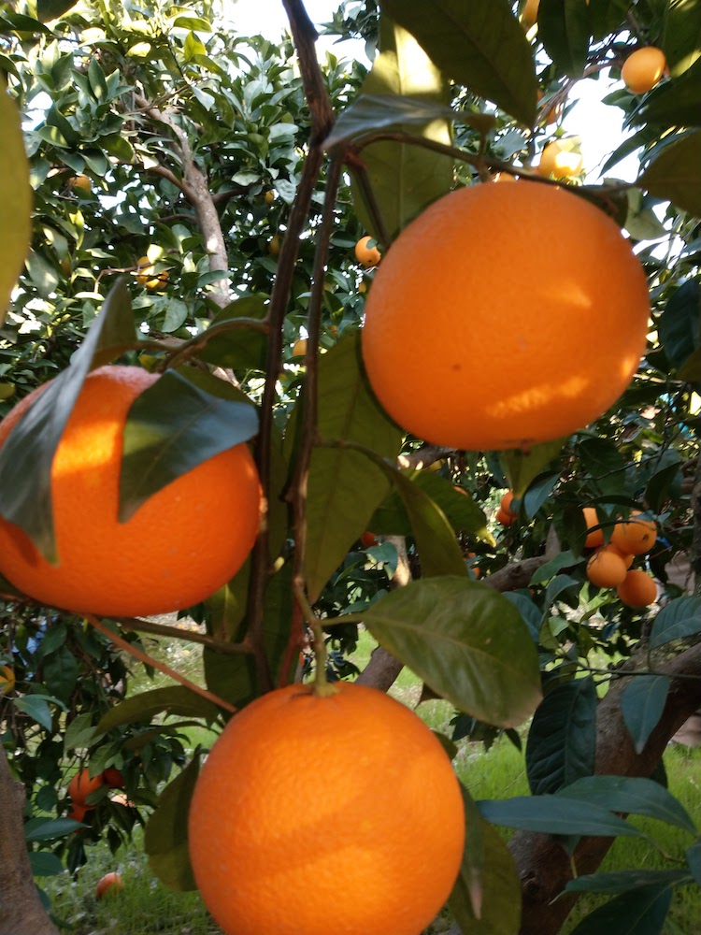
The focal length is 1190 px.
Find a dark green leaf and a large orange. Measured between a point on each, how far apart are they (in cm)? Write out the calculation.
Dark green leaf: pixel (462, 646), depth ~ 36.5 cm
Large orange: pixel (506, 317), depth ~ 32.9 cm
Offset across the image ~ 9.7 cm
Depth offset = 36.5 - 32.9 = 3.6 cm
Total distance = sqrt(offset across the image**2 + depth offset**2) = sqrt(9.7**2 + 3.6**2) = 10.3 cm
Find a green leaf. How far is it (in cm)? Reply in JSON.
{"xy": [343, 466], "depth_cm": 42.8}
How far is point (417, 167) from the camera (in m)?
0.421
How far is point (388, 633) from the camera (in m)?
0.366
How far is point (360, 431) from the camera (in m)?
0.439
